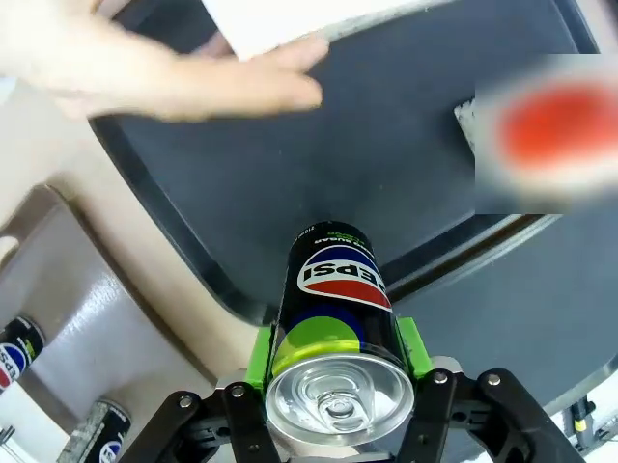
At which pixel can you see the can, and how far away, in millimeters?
(334, 309), 115 millimeters

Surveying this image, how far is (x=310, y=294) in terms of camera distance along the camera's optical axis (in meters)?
0.13

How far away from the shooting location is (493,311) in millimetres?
259

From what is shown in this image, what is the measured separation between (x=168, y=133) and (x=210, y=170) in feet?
0.12

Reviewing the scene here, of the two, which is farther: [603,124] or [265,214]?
[265,214]

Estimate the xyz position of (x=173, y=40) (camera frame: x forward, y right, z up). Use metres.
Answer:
(0.182, -0.091, 0.133)

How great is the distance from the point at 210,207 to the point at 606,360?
0.45 metres

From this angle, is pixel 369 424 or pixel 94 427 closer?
pixel 369 424

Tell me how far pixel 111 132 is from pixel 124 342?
0.609ft

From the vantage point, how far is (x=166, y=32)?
0.18m

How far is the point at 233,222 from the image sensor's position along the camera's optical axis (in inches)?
9.12

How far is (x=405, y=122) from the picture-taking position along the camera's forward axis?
0.665 ft

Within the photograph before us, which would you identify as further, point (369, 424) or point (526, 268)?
point (526, 268)

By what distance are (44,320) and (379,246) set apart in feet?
1.09

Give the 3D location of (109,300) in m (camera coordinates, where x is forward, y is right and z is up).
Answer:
(0.261, -0.176, -0.044)

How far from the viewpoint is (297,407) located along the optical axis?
0.11 metres

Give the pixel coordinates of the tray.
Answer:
[386,163]

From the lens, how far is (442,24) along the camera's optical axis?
6.92 inches

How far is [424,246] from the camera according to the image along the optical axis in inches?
9.30
